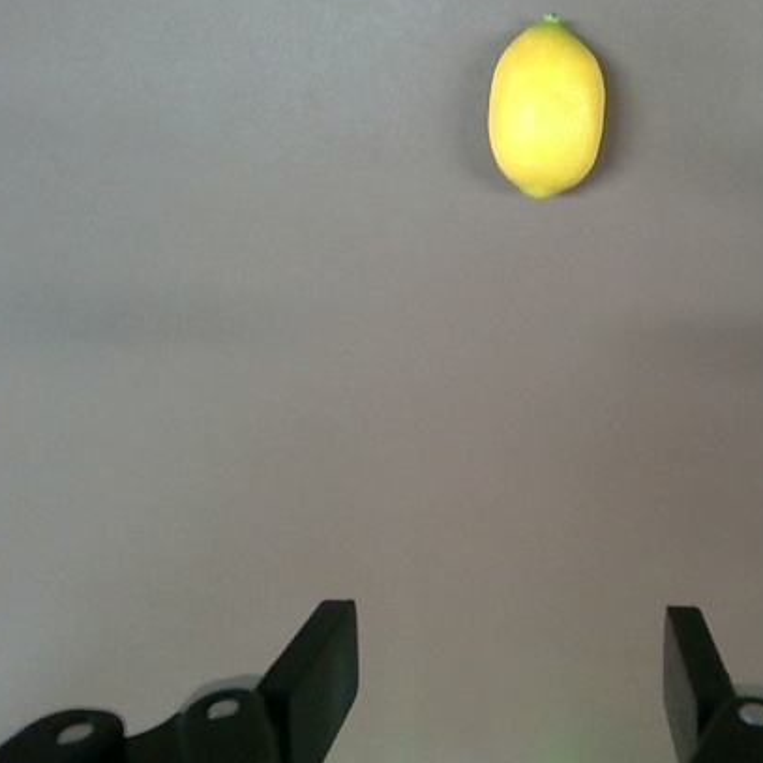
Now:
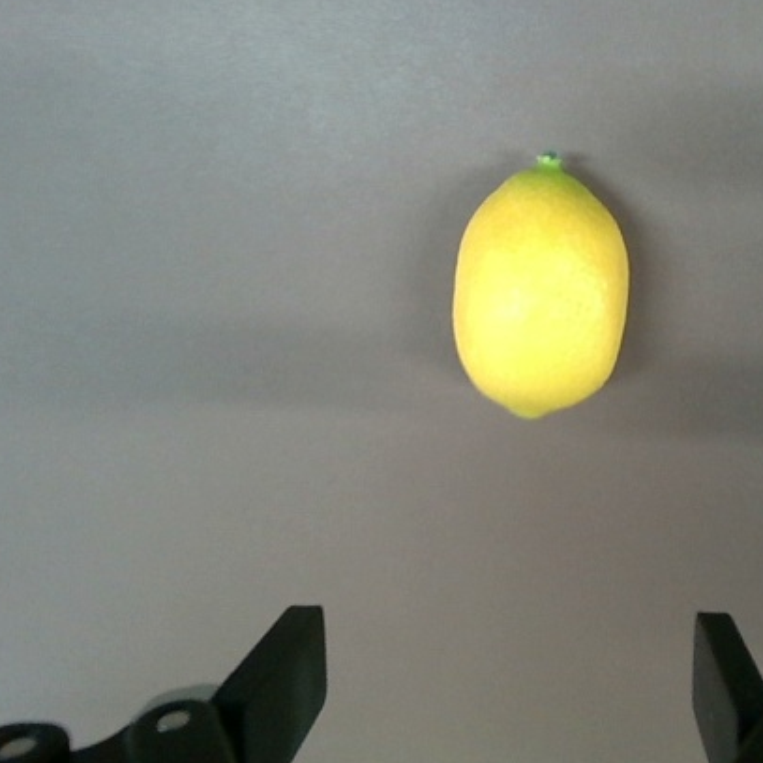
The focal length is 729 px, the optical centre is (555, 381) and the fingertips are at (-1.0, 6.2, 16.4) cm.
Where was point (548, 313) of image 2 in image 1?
[551, 108]
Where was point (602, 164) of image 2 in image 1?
[588, 25]
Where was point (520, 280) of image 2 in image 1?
[534, 86]
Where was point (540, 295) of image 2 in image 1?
[547, 96]
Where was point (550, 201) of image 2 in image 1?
[552, 38]
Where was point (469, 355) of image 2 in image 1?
[499, 144]
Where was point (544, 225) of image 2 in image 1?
[549, 52]
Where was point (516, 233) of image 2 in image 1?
[531, 58]
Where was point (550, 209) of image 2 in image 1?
[552, 43]
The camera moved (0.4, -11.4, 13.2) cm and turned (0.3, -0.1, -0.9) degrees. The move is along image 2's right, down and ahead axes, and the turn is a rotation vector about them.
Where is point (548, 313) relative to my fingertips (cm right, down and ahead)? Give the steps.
Same point in image 1: (551, 108)
Lens distortion: small
Without the rotation = (551, 108) rotated by (-0.3, 0.1, 0.9) degrees = (557, 112)
Disparity in y = 112 − 313 = -201 px
Pixels from centre = 112 − 381 = -269 px
Depth = (focal length × move down − pixels from centre × move ahead) / disparity = (729 × (-11.4) − (-269) × 13.2) / (-201) = (-8310.6 − (-3550.8)) / (-201) = -4759.8 / (-201) = 23.7 cm
Right of the camera = (x − centre x) × depth / focal length = (548 − 555) × 23.7 / 729 = -0.2 cm
Down from the camera = (y − centre y) × depth / focal length = (313 − 381) × 23.7 / 729 = -2.2 cm
Offset = (right, down, depth) − fingertips = (-0.2, -2.2, 23.7) − (-1.0, 6.2, 16.4) = (0.8, -8.4, 7.3) cm
Is that point where the fingertips would close? no
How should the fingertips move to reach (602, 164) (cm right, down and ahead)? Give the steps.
Same point in image 1: (588, 25)
Lens distortion: small
Without the rotation = (588, 25) rotated by (-0.3, 0.1, 0.9) degrees = (595, 30)
Disparity in y = 30 − 164 = -134 px
Pixels from centre = 30 − 381 = -351 px
Depth = (focal length × move down − pixels from centre × move ahead) / disparity = (729 × (-11.4) − (-351) × 13.2) / (-134) = (-8310.6 − (-4633.2)) / (-134) = -3677.4 / (-134) = 27.4 cm
Right of the camera = (x − centre x) × depth / focal length = (602 − 555) × 27.4 / 729 = 1.8 cm
Down from the camera = (y − centre y) × depth / focal length = (164 − 381) × 27.4 / 729 = -8.2 cm
Offset = (right, down, depth) − fingertips = (1.8, -8.2, 27.4) − (-1.0, 6.2, 16.4) = (2.8, -14.4, 11.0) cm
Is that point where the fingertips would close? no
